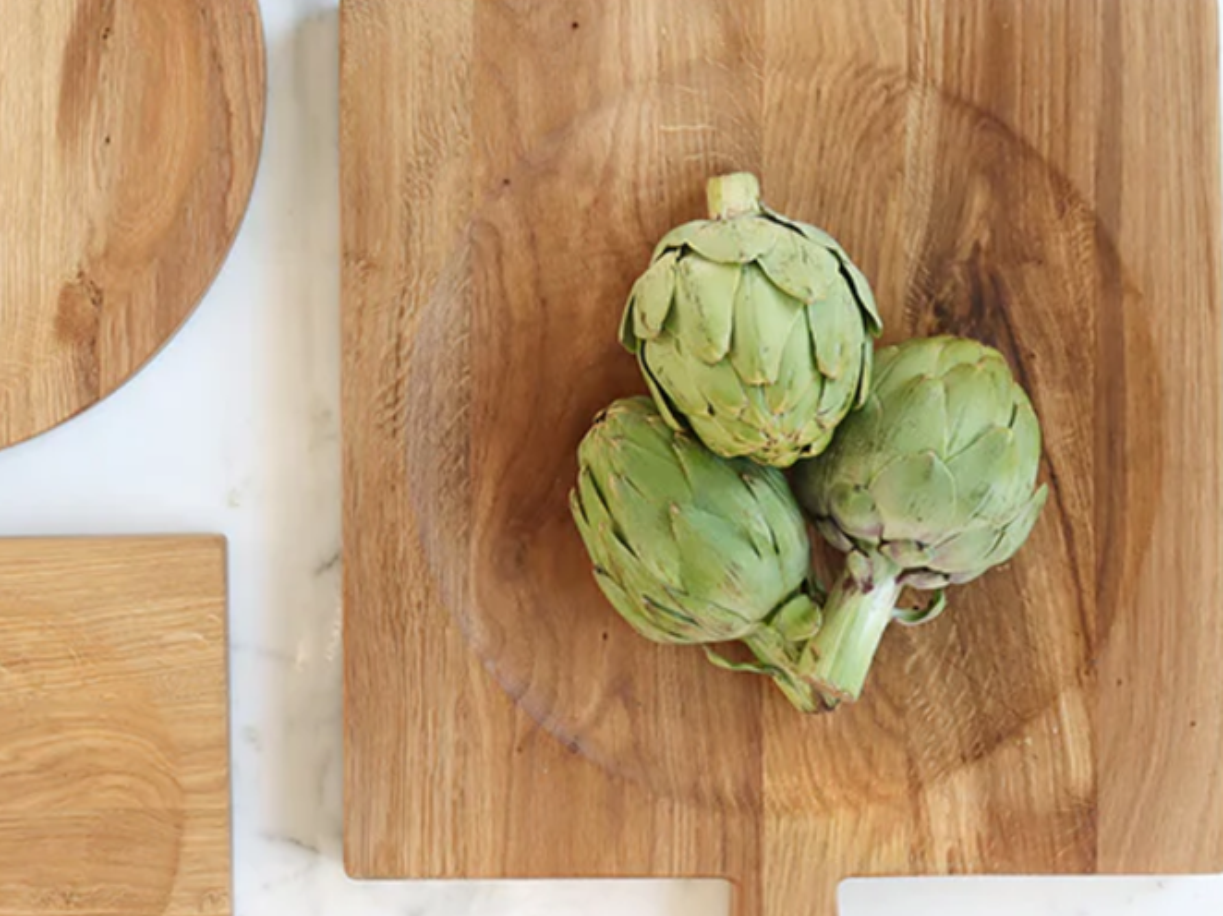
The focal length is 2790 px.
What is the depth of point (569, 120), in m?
1.215
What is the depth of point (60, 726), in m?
1.225
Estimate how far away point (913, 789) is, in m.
1.201
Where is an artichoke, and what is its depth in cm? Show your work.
Position in the image: (919, 492)
Opposite edges: (824, 697), (987, 346)
Apparent span = √((987 − 824)² + (697 − 346)²) = 387 px
Actual span ≈ 15.7 cm
Depth = focal length × actual span ÷ apparent span = 2790 × 15.7 ÷ 387 = 113.2 cm
